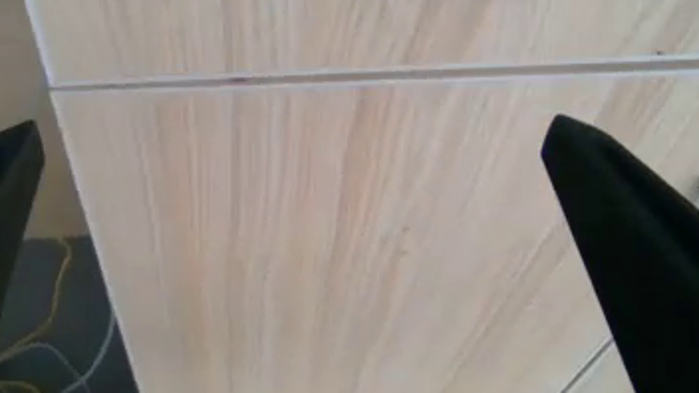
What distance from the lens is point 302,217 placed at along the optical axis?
0.448 meters

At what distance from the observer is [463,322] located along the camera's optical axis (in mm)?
616

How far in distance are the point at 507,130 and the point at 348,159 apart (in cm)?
9.9

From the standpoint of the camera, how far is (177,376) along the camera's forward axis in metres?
0.594

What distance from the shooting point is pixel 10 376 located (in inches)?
38.98

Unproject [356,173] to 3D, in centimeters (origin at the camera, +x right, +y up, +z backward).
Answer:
(0.3, 1.5, -42.2)

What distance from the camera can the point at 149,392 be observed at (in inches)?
24.37

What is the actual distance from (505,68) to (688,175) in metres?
0.184

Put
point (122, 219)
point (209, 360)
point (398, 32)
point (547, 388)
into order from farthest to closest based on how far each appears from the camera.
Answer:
point (547, 388) → point (209, 360) → point (122, 219) → point (398, 32)

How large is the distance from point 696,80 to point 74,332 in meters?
0.964

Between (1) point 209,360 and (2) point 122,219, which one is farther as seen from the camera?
(1) point 209,360

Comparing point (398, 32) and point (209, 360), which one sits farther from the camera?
point (209, 360)

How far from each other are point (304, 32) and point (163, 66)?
0.077m

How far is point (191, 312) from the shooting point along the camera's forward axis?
1.678ft

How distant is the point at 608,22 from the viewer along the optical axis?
374 mm

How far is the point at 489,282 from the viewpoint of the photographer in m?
0.563

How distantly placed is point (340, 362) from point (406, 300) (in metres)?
0.115

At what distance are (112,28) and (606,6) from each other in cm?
26.1

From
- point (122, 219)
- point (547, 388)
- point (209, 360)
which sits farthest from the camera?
point (547, 388)

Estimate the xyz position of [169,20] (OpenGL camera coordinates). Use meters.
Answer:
(-0.089, 0.087, -0.305)

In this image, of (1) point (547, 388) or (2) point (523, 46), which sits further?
(1) point (547, 388)

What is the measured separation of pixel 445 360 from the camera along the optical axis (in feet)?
2.221

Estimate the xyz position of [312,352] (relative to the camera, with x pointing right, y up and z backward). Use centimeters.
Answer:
(-3.6, -14.5, -60.7)
